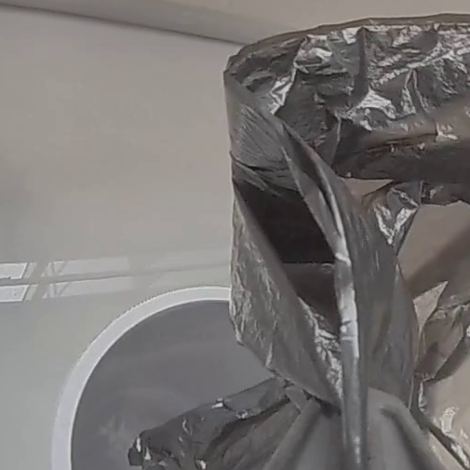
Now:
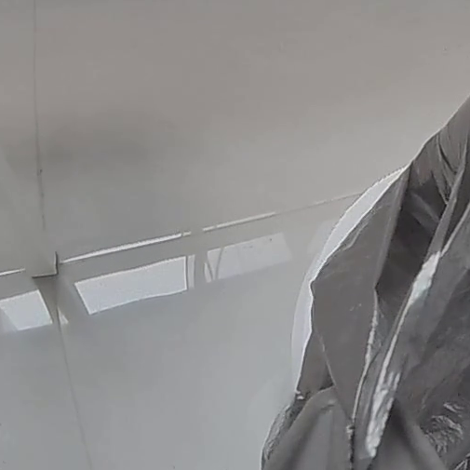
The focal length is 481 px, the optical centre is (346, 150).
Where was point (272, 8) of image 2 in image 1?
[134, 75]
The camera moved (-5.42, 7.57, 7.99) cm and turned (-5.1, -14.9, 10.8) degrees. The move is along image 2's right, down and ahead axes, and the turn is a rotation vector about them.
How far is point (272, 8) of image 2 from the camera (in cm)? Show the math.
Same point in image 1: (134, 75)
Lens distortion: too large to triangulate
Depth ≈ 71.6 cm
